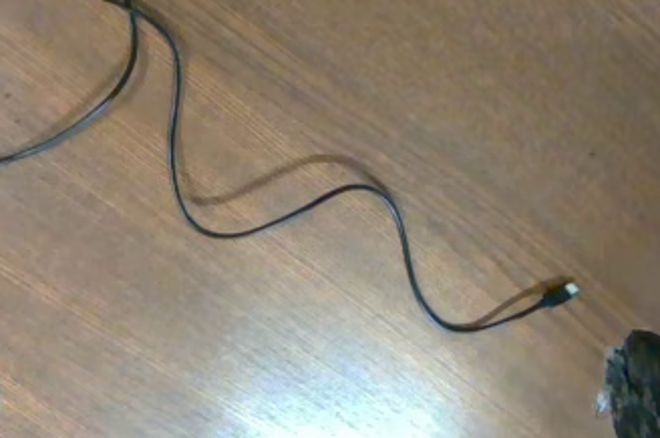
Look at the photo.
the small plug at (x=562, y=294) separation from fingertips - 14.9 in
